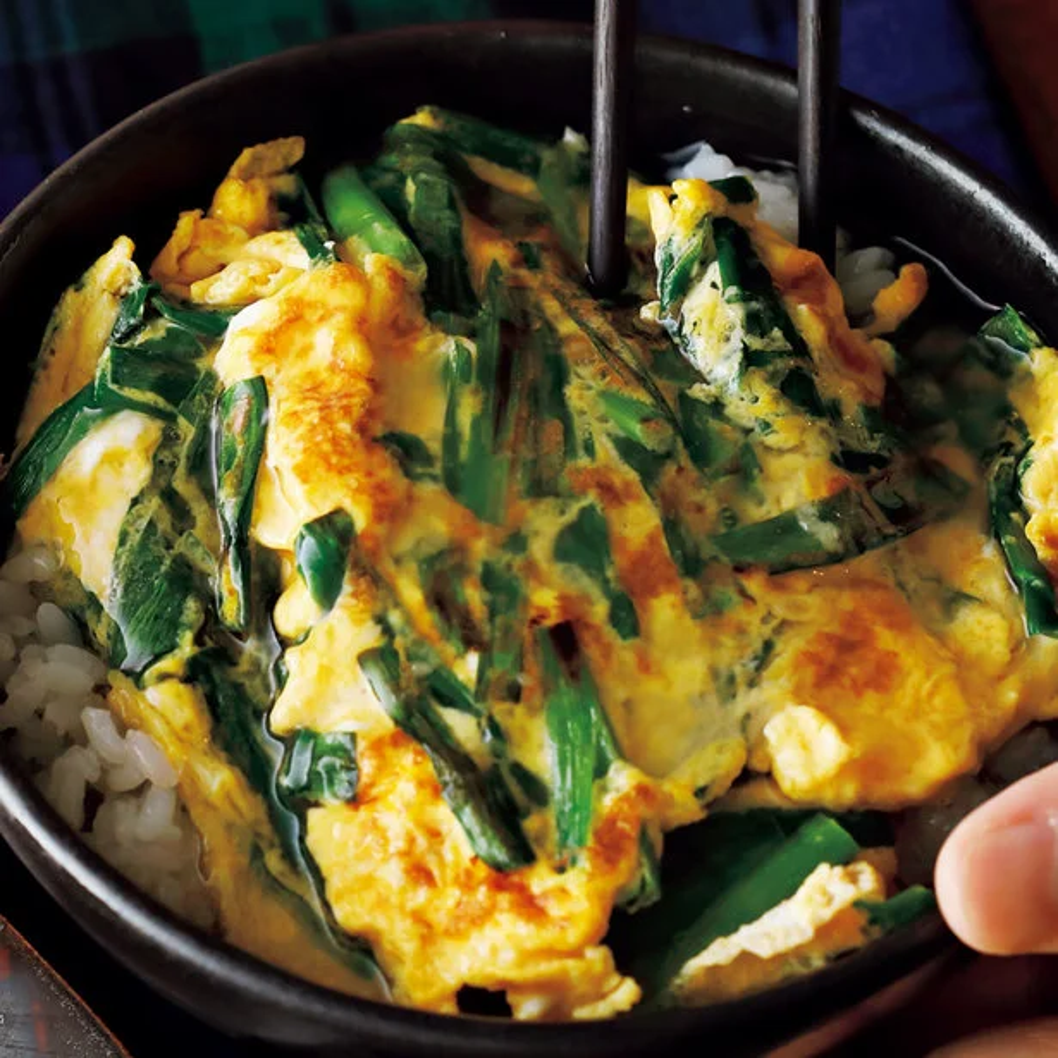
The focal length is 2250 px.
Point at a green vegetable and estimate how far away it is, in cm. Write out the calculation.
Pixel: (270, 785)
Edges: (215, 647), (384, 988)
Span in the image = sqrt((384 - 215)^2 + (988 - 647)^2) = 381 px
Real span: about 5.1 cm
Distance = focal length * real span / span in the image = 2250 * 5.1 / 381 = 30.1 cm
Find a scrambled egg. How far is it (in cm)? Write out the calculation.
Pixel: (787, 936)
Edges: (682, 996), (885, 879)
Span in the image = sqrt((885 - 682)^2 + (996 - 879)^2) = 234 px
Real span: about 2.9 cm
Distance = focal length * real span / span in the image = 2250 * 2.9 / 234 = 27.9 cm
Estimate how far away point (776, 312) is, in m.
0.329
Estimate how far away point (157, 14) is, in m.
0.446
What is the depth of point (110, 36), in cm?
44.3
